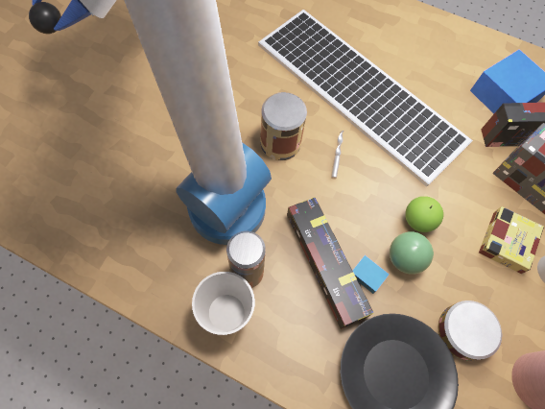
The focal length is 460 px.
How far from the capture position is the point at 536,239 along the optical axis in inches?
29.72

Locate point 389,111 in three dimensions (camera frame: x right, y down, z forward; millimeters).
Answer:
(217, -173, 854)

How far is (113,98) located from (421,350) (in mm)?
697

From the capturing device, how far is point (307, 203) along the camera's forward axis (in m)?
0.75

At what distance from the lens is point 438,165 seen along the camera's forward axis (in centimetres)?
81.4

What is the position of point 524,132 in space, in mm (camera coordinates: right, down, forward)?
(442, -126, 810)

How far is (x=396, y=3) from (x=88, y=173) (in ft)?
2.39

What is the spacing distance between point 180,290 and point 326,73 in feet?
1.61

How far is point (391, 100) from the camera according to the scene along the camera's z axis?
864 millimetres

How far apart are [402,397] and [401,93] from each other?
0.53m

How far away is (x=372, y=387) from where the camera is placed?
0.68 metres

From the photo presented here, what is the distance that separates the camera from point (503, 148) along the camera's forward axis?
0.85 metres

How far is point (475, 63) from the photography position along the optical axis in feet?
3.04

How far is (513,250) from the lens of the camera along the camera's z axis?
746 millimetres
